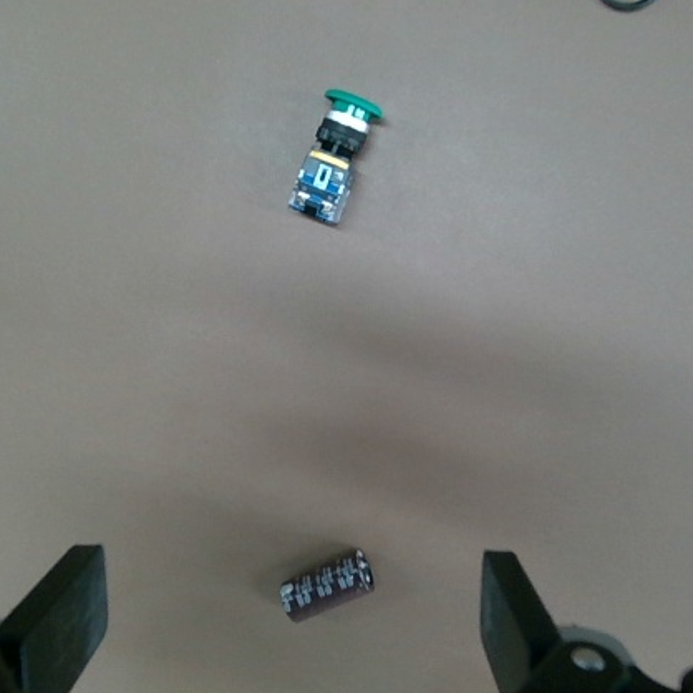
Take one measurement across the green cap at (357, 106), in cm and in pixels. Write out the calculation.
Actual size: about 3.6 cm
Edges: (325, 95), (381, 115)
Size in the image = sqrt((381 - 325)^2 + (115 - 95)^2) = 59 px
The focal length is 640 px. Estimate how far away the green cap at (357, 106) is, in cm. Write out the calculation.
Distance = focal length * actual size / size in the image = 640 * 3.6 / 59 = 39.1 cm
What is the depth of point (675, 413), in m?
0.424
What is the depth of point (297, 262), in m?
0.437
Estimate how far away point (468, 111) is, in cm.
41.1
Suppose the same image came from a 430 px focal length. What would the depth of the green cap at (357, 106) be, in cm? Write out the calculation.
Distance = focal length * actual size / size in the image = 430 * 3.6 / 59 = 26.2 cm
